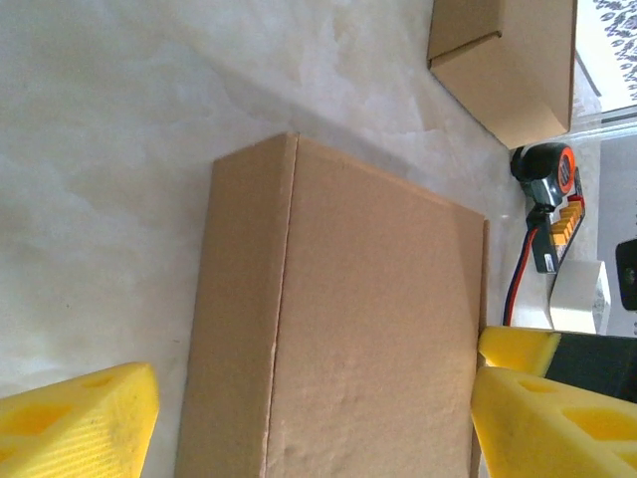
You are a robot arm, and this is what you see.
left or right to line up w/ the box seen at x=348, y=329? right
Along the tool's pointing axis, how far past the tip is the box seen at x=348, y=329 (mm)? Leave out the unit. 49
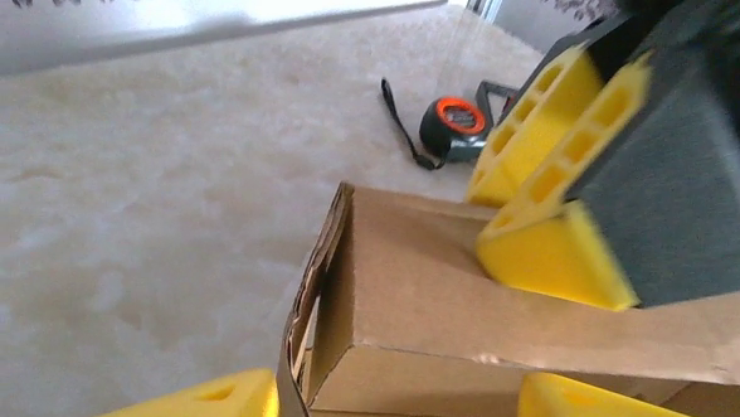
left or right to line up w/ the tape measure seen at x=453, y=121? right
Along the tool's pointing axis, how far past the tip is the tape measure seen at x=453, y=121 (mm)? Leave out the unit. 336
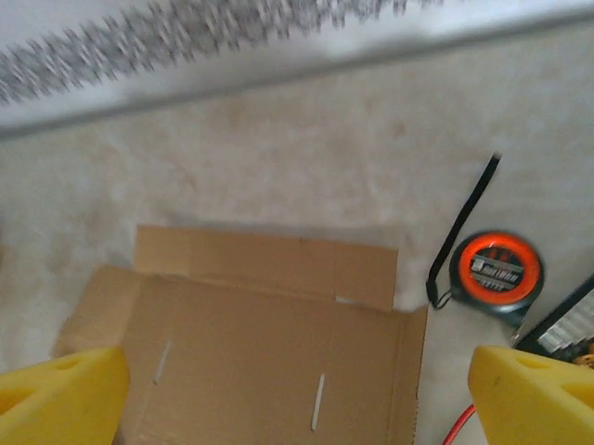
left or right to line up w/ the tape measure seen at x=497, y=269? right
Along the tool's pointing axis, how far past the tip is the tape measure seen at x=497, y=269 (mm)? Leave out the unit. 125
